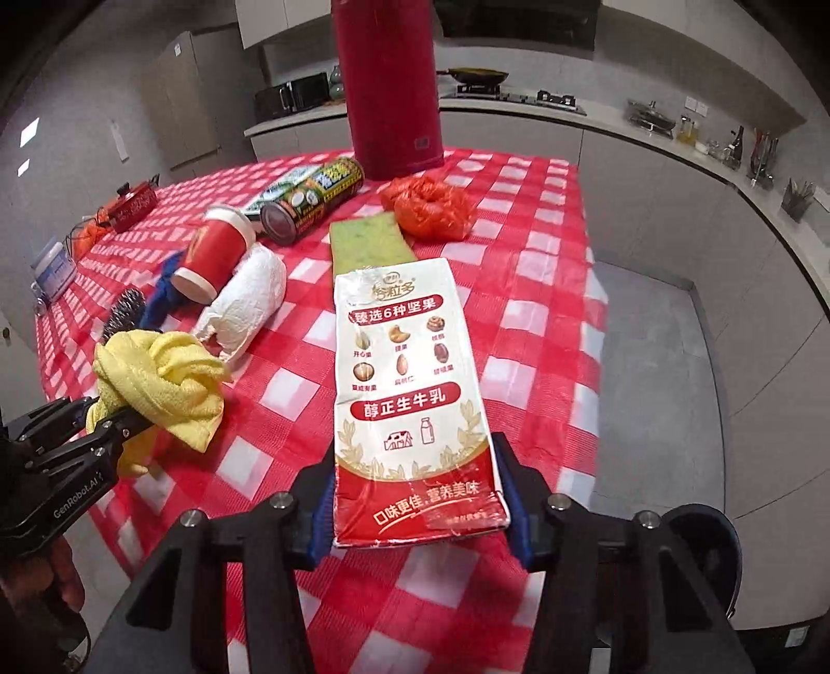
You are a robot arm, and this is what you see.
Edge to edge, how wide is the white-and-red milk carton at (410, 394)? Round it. 5 centimetres
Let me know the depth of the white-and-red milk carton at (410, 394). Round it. 10 centimetres
